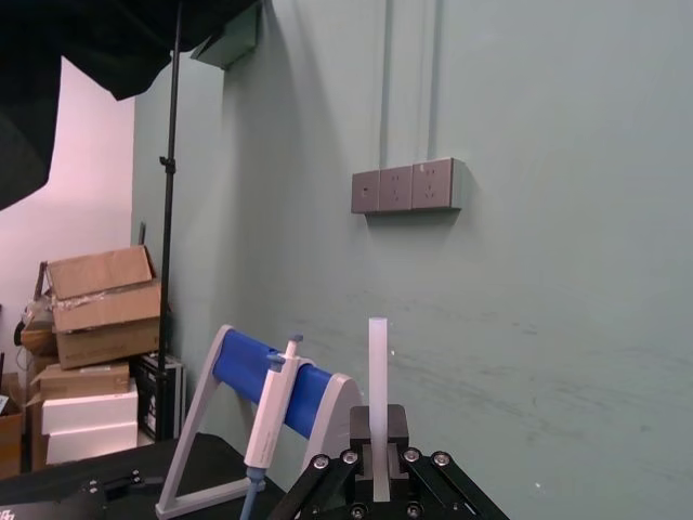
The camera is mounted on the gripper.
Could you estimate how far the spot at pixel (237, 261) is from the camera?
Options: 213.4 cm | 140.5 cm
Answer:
140.5 cm
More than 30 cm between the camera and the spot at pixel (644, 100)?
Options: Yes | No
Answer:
Yes
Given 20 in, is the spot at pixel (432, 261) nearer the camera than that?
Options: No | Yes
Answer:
No
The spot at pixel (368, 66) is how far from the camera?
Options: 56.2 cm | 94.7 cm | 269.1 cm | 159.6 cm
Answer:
94.7 cm
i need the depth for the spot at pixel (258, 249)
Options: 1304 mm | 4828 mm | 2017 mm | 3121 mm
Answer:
1304 mm
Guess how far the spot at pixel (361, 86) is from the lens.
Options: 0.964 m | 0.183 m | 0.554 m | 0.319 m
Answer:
0.964 m
